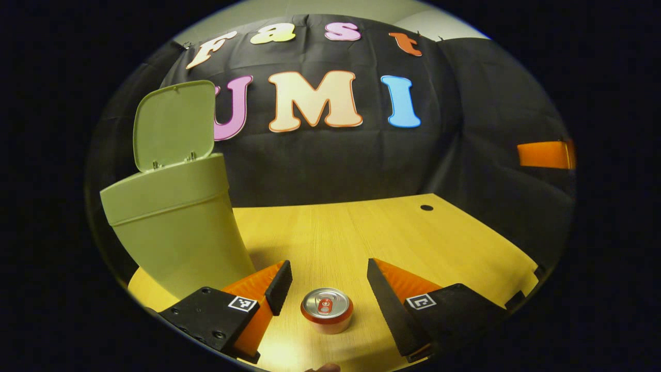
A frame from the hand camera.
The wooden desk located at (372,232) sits 44.3 cm from the camera.
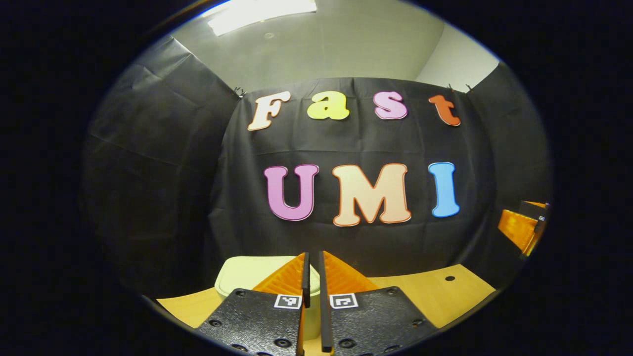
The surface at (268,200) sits 74.8 cm from the camera.
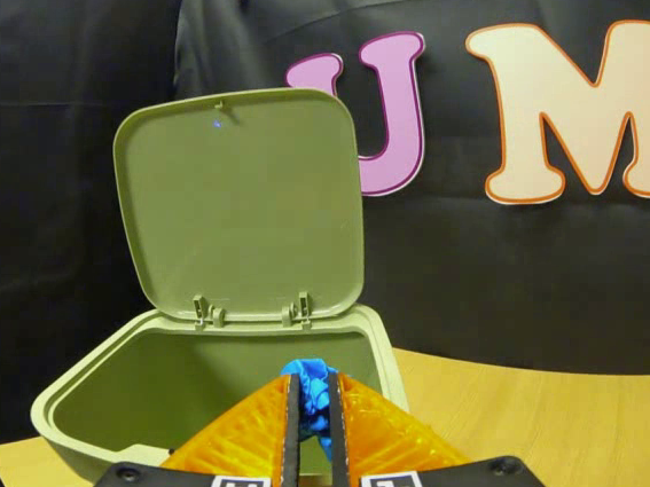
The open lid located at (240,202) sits 28.2 cm from the camera.
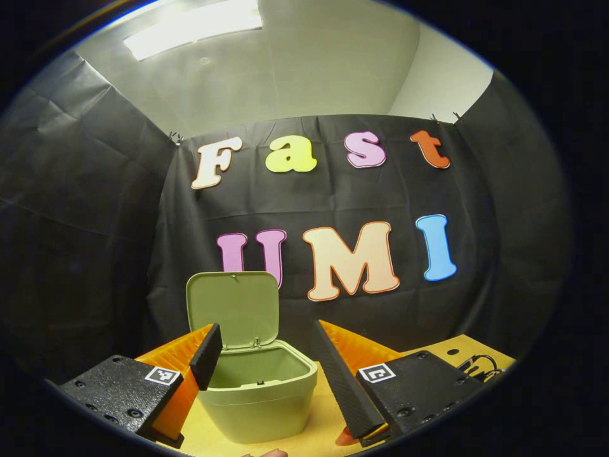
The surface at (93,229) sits 38.9 cm from the camera.
